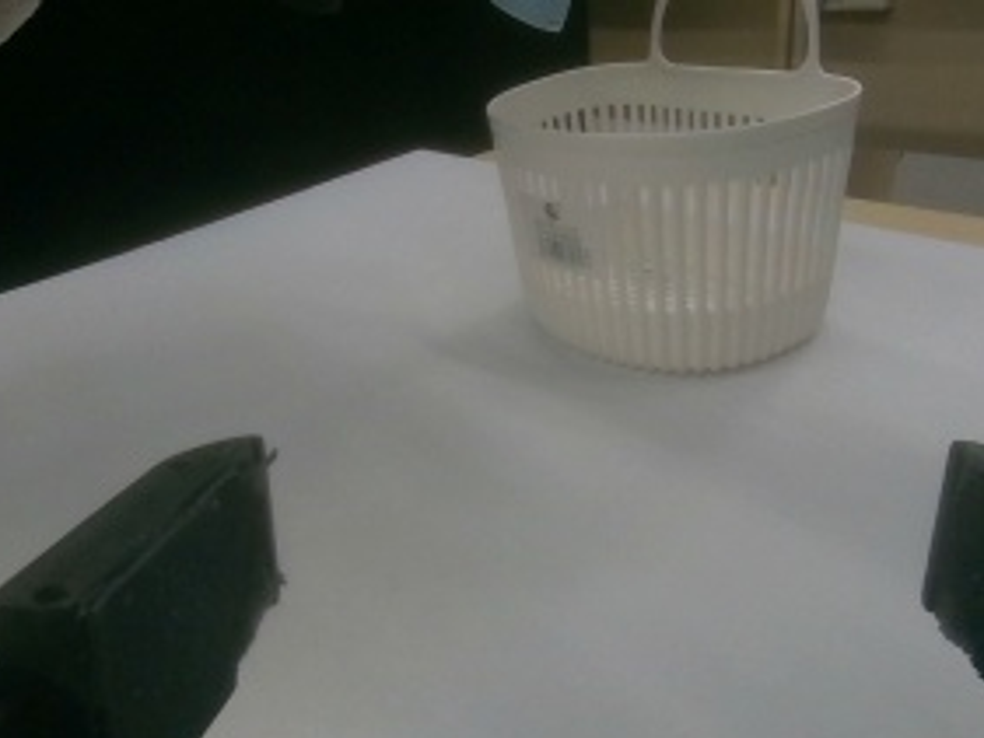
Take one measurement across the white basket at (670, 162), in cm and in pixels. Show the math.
Physical size ≈ 13.7 cm
Edge pixels: (502, 185), (842, 185)
Size in pixels = 842 − 502 = 340 px
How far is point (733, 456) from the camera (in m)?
0.28
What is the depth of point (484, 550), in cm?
24.9
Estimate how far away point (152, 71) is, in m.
0.61
